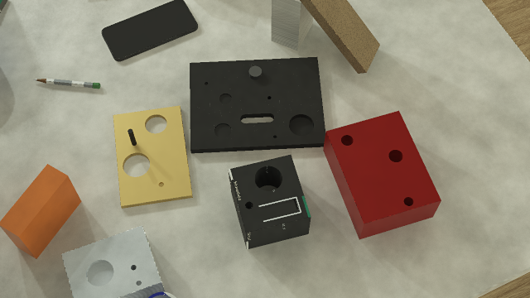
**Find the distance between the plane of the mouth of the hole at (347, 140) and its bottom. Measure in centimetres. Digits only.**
2

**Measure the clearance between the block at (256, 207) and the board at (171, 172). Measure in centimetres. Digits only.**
6

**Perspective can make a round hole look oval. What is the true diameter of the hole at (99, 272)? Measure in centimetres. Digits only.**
4

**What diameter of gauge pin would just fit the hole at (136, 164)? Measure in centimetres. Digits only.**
4

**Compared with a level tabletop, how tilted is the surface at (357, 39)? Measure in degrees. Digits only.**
49

